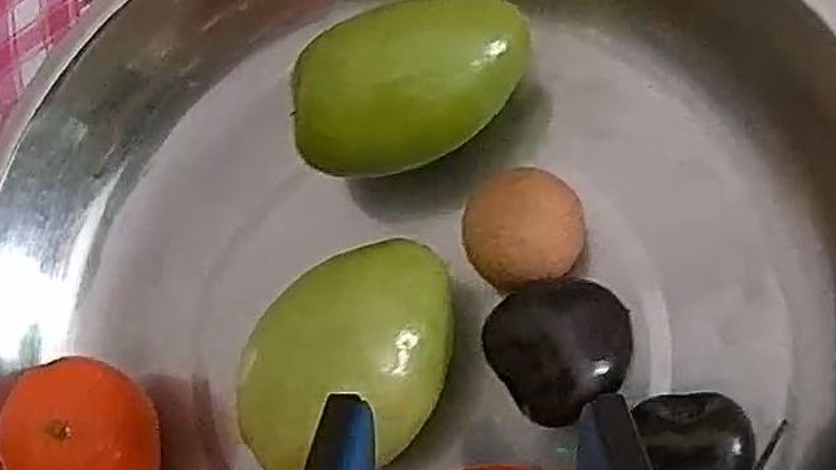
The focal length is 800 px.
**Width across the brown fruit seen at (526,233), please. Give it in inches.**
1.0 inches

**Distance between the steel bowl seen at (765,181) and the brown fruit seen at (526,233) please
A. 2.1 inches
B. 1.5 inches
C. 4.5 inches
D. 3.1 inches**
A

